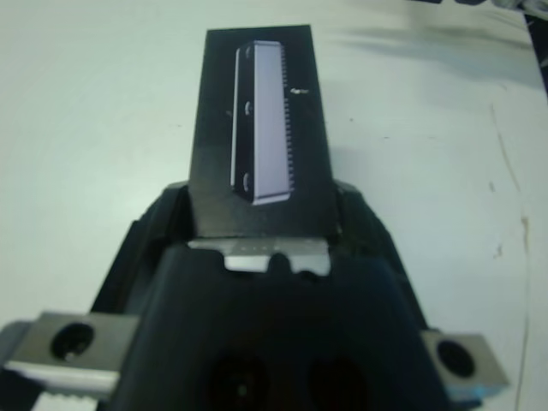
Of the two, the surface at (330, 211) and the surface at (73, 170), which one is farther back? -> The surface at (73, 170).
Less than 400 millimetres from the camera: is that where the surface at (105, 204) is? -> Yes.
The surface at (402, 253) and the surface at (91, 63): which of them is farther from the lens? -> My answer is the surface at (91, 63).
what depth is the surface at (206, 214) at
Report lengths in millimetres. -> Estimated at 94 millimetres.
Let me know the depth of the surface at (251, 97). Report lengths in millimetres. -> It's 112 millimetres away.
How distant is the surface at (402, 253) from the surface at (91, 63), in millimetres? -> roughly 331 millimetres
